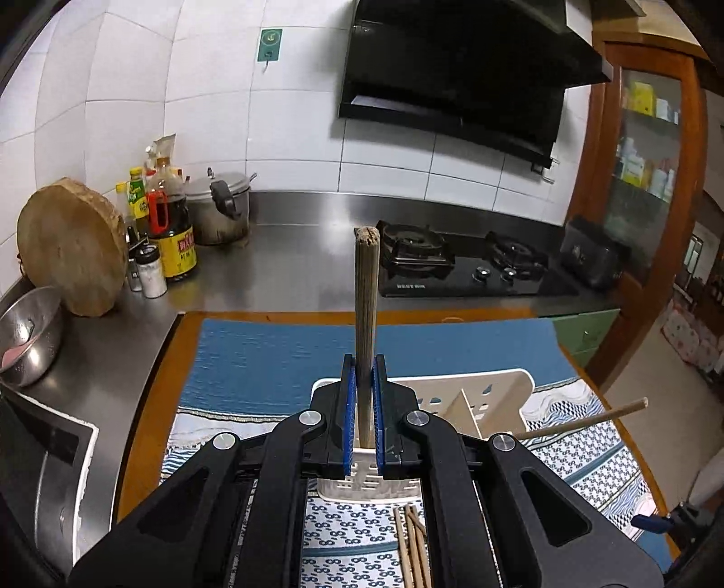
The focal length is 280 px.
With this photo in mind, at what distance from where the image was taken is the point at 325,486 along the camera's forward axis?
212mm

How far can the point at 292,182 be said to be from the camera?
88.6cm

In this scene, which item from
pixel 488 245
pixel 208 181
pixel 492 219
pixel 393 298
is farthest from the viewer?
pixel 492 219

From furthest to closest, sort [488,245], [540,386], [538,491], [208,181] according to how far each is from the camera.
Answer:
[488,245] > [208,181] > [540,386] > [538,491]

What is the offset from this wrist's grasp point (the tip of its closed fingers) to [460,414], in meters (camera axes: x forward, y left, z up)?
(0.093, -0.085, -0.075)

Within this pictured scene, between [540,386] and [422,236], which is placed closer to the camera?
[540,386]

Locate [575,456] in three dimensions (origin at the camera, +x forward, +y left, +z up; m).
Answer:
(0.265, -0.305, -0.238)

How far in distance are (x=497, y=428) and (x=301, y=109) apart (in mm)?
957

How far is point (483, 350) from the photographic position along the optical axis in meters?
0.444

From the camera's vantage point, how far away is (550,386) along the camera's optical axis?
38.6 cm

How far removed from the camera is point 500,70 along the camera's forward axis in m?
0.669

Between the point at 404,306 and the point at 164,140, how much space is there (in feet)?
2.946

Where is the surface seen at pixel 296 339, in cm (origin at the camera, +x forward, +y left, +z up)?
(41.8, 10.7, -7.3)

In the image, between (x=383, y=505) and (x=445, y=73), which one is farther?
(x=445, y=73)

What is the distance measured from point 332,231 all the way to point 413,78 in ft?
1.948

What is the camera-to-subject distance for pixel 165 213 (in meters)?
0.478

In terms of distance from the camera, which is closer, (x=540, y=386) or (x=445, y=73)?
(x=540, y=386)

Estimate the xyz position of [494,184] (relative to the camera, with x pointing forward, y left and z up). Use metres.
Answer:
(1.014, -0.537, 0.449)

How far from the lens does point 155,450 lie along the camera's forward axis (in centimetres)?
22.8

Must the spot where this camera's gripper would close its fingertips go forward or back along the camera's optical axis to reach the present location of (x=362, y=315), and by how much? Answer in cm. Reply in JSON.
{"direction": "back", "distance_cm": 3.8}

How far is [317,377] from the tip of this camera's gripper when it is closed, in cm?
26.2

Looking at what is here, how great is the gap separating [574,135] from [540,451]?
140.9 centimetres

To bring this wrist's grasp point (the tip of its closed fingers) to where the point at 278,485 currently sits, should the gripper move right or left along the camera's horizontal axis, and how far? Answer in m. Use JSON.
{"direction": "left", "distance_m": 0.019}

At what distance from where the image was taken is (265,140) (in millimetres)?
784

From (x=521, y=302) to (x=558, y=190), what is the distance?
32.97 inches

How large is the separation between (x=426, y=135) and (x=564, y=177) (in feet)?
2.572

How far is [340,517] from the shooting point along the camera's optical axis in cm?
21.3
